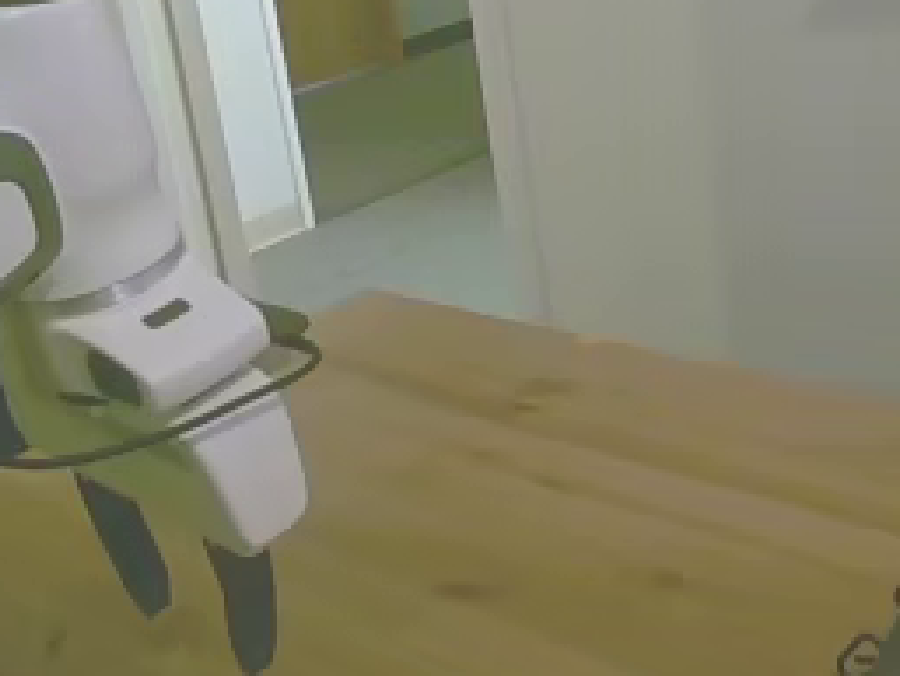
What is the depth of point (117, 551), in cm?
71.7
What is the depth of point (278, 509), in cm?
60.9
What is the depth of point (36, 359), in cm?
60.9
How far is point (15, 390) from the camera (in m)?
0.705
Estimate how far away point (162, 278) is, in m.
0.616
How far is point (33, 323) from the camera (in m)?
0.600
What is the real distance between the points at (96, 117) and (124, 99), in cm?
1.7
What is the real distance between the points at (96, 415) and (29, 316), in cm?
8.1
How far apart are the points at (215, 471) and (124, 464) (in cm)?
9.1
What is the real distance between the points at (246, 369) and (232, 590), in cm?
12.0
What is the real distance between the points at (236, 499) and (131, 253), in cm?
11.6
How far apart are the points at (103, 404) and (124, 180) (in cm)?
11.0
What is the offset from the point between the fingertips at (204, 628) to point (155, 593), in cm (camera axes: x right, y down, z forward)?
-3.2, -1.1, 2.3
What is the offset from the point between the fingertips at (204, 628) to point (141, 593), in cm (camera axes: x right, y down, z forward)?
-3.8, -1.3, 1.6
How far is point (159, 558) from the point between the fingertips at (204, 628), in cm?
4.7
